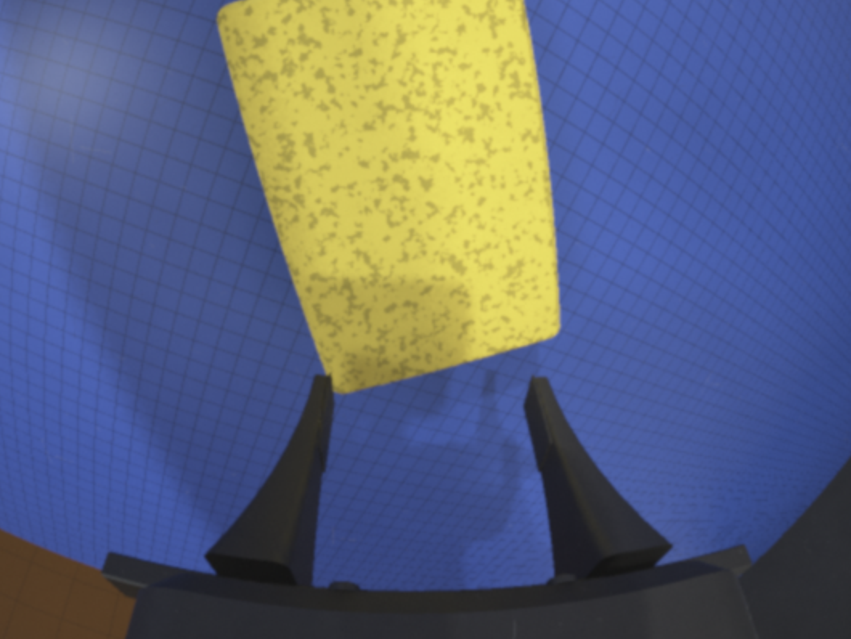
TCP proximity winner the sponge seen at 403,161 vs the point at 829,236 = the sponge seen at 403,161
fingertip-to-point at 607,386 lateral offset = 9 cm right
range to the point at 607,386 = 20 cm
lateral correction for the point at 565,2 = 4 cm right
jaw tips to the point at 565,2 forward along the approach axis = 7 cm
